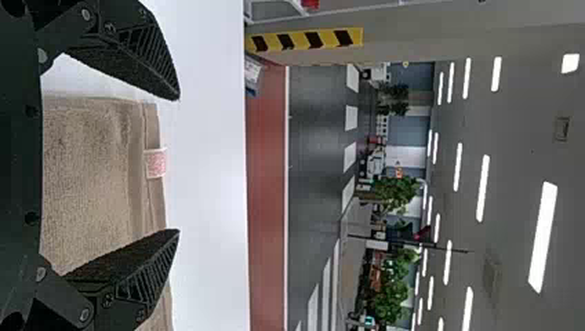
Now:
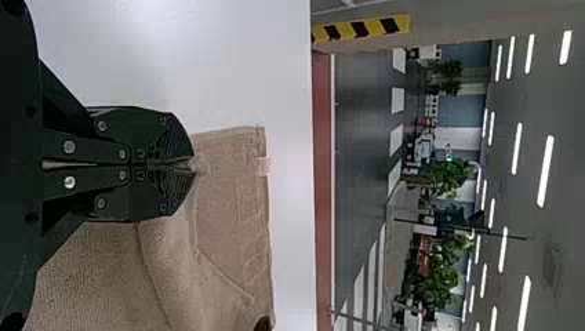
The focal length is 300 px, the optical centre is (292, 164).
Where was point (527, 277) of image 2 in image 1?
[469, 289]
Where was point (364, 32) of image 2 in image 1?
[319, 43]
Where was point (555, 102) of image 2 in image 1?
[489, 125]
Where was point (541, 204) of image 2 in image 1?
[480, 219]
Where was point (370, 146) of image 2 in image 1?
[324, 162]
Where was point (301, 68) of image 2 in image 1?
[228, 44]
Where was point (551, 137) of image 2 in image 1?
[486, 156]
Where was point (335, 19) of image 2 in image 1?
[289, 28]
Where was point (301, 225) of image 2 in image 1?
[227, 252]
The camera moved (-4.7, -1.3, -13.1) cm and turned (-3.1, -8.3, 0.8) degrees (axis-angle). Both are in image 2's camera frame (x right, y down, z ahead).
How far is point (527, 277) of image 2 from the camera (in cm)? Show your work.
Match in image 1: (469, 289)
Lens distortion: small
With the camera's turn undone = (469, 289) rotated by (3.1, 8.3, -0.8) degrees = (530, 279)
Shift in x = 530 - 527 = 3 px, too small to triangulate
Depth by eye ~ 556.0 cm
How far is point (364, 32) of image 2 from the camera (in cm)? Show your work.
Match in image 1: (319, 43)
Lens distortion: small
With the camera's turn undone = (319, 43) rotated by (3.1, 8.3, -0.8) degrees = (363, 20)
Shift in y = 20 - 32 = -12 px
Pixels from centre = 20 - 164 = -144 px
Depth = (focal length * move down - pixels from centre * move ahead) / shift = (300 * (-1.3) - (-144) * (-13.1)) / (-12) = (-390 - 1886.4) / (-12) = -2276.4 / (-12) = 189.7 cm
